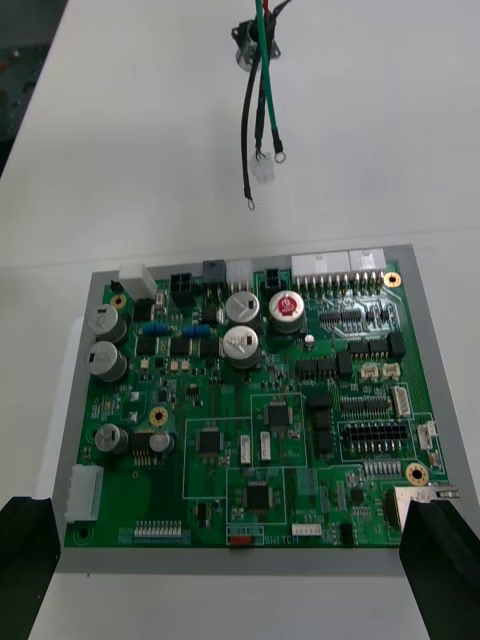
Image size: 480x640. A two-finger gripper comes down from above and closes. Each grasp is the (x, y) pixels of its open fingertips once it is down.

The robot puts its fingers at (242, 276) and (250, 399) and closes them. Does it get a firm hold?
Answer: Yes

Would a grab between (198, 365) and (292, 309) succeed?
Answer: No

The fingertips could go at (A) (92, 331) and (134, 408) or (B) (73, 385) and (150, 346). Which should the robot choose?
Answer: B

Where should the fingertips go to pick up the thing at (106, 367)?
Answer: [[73, 368], [152, 359]]

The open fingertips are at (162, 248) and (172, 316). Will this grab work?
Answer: No

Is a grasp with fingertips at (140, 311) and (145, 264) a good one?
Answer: Yes

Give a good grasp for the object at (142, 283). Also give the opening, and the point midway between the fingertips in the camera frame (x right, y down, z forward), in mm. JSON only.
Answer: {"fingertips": [[141, 255], [145, 321]], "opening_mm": 45, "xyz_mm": [-52, -20, 227]}

